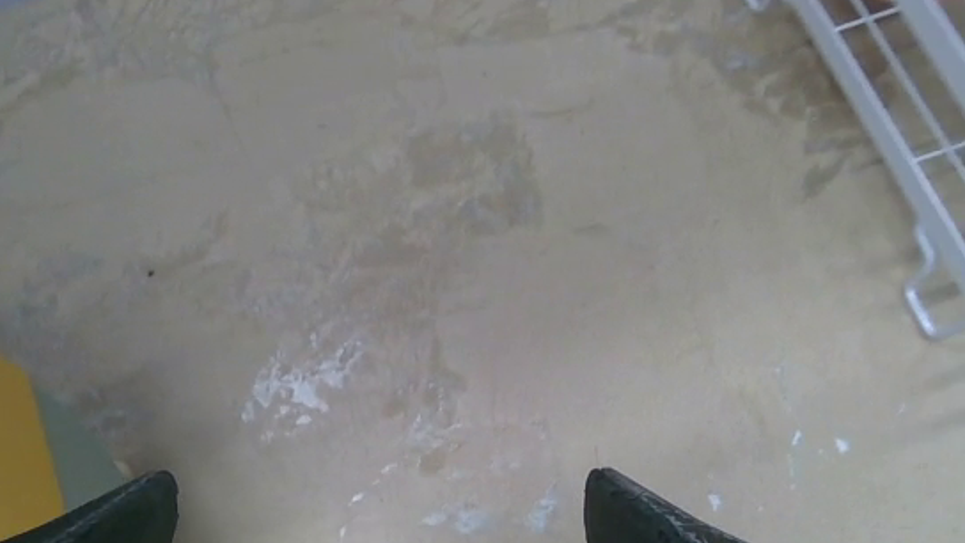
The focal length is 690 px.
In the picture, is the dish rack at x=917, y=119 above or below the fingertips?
Above
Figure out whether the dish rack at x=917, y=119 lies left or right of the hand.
Right
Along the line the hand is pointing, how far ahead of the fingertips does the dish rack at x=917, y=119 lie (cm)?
28.8 centimetres
